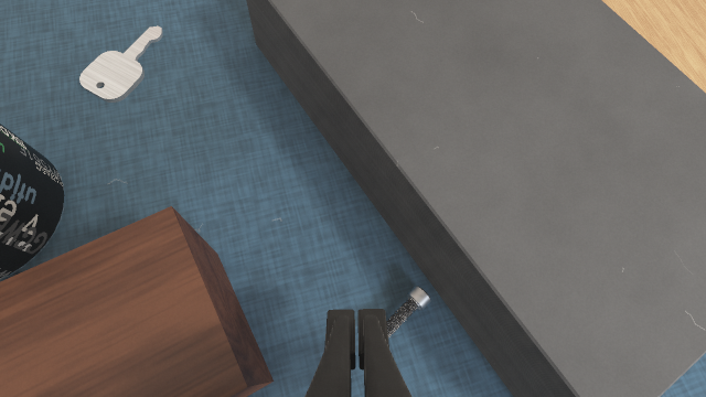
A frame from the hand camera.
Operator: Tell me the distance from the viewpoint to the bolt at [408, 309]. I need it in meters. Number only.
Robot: 0.176
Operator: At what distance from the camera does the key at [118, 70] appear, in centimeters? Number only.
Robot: 21.8
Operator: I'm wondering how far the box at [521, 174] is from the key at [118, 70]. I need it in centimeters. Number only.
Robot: 20.1
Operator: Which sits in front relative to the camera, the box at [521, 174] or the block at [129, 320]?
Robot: block
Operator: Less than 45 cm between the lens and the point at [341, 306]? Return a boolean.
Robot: true
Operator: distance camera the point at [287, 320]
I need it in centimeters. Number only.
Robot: 17.9
